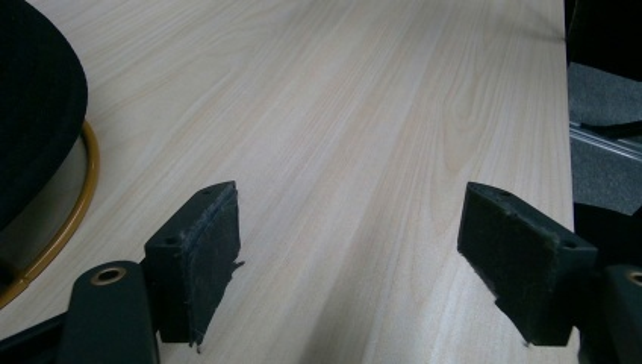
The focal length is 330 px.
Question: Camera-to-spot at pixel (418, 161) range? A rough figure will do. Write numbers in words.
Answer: Twenty centimetres.

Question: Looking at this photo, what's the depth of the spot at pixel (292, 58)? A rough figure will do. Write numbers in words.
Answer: Twenty-four centimetres.

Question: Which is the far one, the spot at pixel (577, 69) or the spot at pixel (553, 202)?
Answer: The spot at pixel (577, 69).

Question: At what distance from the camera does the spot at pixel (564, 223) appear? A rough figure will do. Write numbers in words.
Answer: Eighteen centimetres.

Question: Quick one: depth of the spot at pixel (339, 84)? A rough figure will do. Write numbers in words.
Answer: Twenty-three centimetres.

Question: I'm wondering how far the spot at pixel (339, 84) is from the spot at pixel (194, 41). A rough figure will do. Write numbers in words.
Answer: Eleven centimetres.

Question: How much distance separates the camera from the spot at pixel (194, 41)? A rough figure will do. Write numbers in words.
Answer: Twenty-four centimetres.

